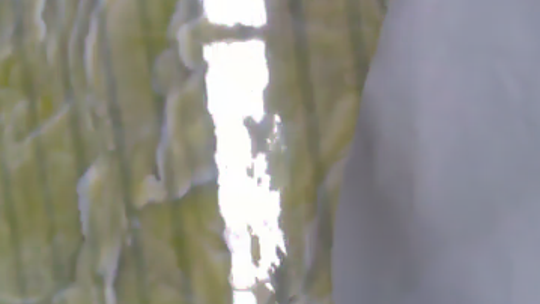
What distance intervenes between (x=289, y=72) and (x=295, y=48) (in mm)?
16

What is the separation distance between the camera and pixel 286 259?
46.9 cm

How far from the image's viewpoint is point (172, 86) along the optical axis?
19.85 inches

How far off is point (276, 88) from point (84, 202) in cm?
19.0

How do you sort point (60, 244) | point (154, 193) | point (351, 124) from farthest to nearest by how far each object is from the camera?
point (60, 244) > point (154, 193) > point (351, 124)

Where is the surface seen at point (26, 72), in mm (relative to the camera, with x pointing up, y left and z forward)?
(61, 190, 569)

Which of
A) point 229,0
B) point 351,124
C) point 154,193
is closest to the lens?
point 351,124

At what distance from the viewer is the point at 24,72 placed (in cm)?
57.0

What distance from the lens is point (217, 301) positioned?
0.499 metres

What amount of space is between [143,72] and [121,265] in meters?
0.149

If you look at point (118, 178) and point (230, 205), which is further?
point (118, 178)

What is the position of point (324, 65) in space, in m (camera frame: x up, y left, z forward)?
(0.057, -0.035, 0.446)

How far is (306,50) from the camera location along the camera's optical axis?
1.482 feet

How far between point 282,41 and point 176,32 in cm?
8.4

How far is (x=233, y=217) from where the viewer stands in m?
0.487

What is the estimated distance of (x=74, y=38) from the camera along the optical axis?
543 mm

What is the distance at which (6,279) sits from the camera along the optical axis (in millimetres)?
599

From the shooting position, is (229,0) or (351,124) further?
(229,0)

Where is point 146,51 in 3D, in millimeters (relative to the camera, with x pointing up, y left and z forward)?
(72, 88, 513)

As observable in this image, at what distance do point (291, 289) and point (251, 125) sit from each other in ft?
0.383

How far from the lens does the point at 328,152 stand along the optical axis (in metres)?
0.449

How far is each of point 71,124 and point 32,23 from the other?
0.084 meters
